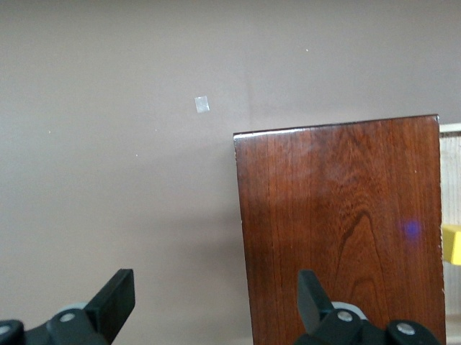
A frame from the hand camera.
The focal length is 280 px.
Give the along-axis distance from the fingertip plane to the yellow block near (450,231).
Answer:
243 millimetres ahead.
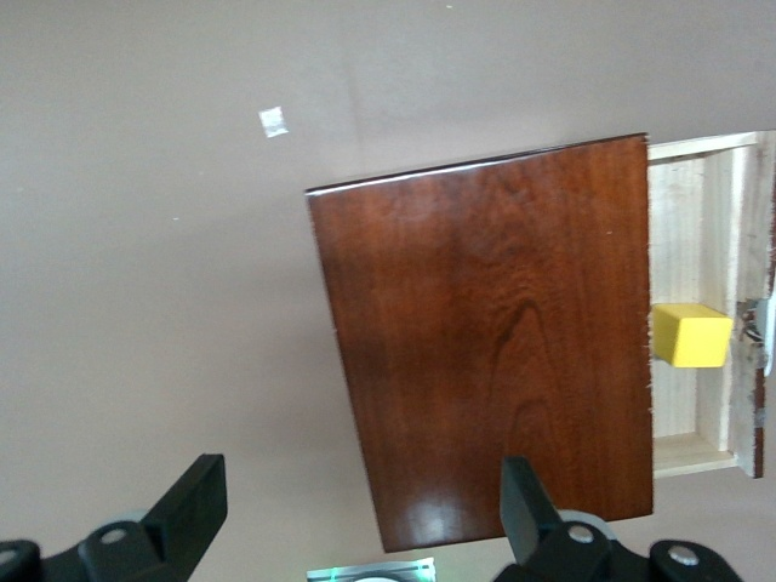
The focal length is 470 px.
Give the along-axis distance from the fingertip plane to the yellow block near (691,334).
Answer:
264 millimetres ahead.
